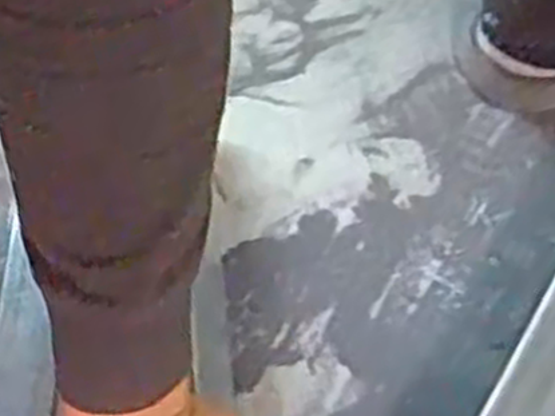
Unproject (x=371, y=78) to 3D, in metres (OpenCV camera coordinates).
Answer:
(0.065, -0.093, 0.761)

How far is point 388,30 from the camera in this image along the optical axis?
789mm

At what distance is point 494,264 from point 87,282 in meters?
0.345

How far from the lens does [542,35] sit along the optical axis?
699 millimetres

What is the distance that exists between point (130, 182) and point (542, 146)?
16.47 inches

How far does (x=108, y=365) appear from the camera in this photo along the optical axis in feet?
1.348

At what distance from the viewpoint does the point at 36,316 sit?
0.590 m

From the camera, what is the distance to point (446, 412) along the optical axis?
60.0 cm

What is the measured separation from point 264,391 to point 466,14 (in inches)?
13.52

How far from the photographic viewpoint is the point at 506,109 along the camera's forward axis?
0.744m

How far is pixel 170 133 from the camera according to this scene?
0.373m

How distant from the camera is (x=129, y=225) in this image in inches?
15.23

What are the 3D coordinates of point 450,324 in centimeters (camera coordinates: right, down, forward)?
(10.3, 7.2, 64.5)

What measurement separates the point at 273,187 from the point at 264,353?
0.125 m

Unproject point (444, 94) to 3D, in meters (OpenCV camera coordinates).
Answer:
(0.115, -0.079, 0.755)

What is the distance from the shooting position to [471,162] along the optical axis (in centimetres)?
72.4
